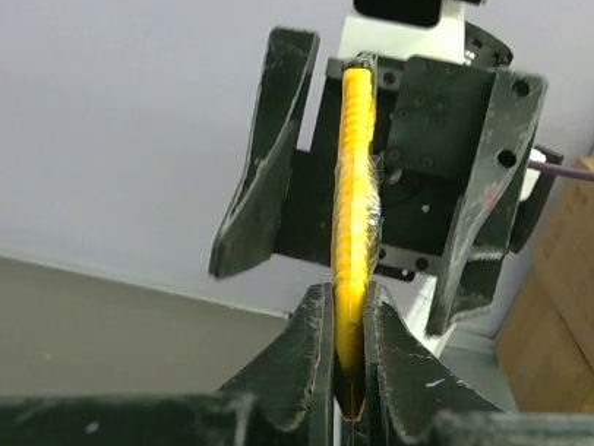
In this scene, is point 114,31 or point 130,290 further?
point 130,290

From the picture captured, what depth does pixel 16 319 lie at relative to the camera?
82.3cm

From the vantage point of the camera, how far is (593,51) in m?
0.73

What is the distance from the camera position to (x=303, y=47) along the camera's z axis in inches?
9.88

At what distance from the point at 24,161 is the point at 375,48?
0.78 meters

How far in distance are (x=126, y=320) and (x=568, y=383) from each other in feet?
2.05

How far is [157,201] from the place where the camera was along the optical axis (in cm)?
90.5

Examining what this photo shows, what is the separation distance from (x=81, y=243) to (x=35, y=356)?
0.23 m

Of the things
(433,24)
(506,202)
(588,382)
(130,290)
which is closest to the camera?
(506,202)

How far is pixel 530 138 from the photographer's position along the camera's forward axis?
8.82 inches

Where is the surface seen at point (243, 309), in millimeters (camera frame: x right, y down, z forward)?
(-84, 139, 933)

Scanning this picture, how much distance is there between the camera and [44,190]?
920 millimetres

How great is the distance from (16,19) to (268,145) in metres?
0.71

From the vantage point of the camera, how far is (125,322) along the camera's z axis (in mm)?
856

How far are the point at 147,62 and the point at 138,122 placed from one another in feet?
0.30

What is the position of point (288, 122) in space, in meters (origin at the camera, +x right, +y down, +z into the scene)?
(-0.003, -0.042, 0.241)

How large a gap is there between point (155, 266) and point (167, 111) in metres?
0.27

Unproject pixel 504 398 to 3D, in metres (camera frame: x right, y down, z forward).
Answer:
(0.321, 0.272, 0.858)

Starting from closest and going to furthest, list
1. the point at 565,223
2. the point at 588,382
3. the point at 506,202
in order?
the point at 506,202 → the point at 588,382 → the point at 565,223

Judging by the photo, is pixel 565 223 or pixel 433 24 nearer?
pixel 433 24

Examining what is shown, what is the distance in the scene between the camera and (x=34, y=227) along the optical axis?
37.56 inches

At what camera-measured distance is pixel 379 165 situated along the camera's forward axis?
0.26 metres

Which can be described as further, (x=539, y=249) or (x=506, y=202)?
(x=539, y=249)
